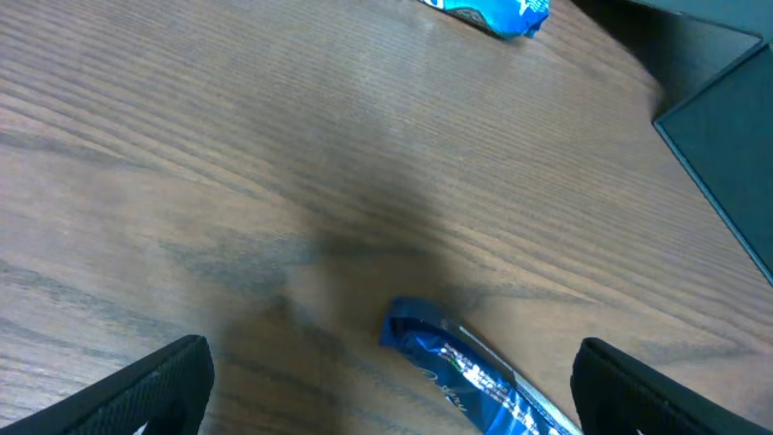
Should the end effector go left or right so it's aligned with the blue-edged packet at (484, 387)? right
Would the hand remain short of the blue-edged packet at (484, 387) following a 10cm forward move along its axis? No.
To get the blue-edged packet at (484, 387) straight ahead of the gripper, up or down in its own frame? Down.
